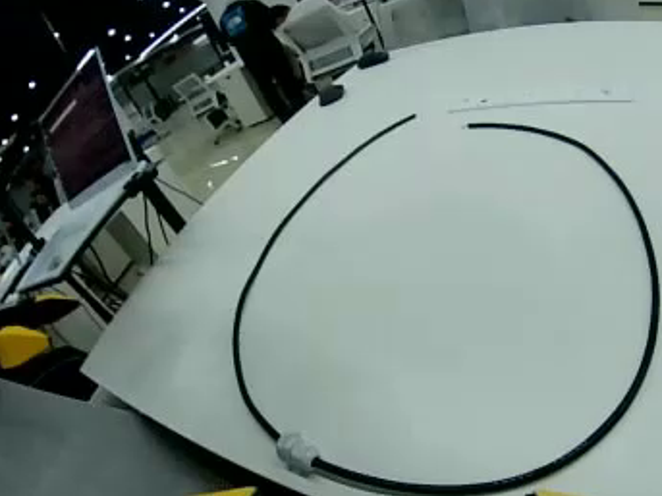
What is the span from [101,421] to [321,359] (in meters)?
0.245

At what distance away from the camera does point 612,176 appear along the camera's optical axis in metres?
0.322

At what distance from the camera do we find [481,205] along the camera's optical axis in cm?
37.9

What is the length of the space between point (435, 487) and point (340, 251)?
0.877 ft

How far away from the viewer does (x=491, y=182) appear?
1.315 feet

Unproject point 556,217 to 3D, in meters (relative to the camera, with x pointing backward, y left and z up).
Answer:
(-0.319, -0.195, 0.034)

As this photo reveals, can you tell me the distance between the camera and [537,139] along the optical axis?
429 millimetres

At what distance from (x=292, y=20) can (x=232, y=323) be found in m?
2.768

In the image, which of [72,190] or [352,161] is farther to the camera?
[72,190]

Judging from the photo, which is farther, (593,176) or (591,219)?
(593,176)

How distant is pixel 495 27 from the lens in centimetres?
116.3

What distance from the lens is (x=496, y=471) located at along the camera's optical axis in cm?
19.0

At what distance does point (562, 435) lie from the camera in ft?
0.608

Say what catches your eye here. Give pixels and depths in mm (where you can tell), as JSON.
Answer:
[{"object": "cable", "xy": [655, 296]}, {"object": "light knob", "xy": [294, 452], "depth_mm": 262}]

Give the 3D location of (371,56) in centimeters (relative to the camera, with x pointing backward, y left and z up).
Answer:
(-108.0, -9.4, 55.4)

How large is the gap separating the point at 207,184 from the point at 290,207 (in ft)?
11.203

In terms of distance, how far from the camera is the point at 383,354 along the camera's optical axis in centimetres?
29.8

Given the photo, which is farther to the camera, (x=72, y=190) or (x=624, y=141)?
(x=72, y=190)
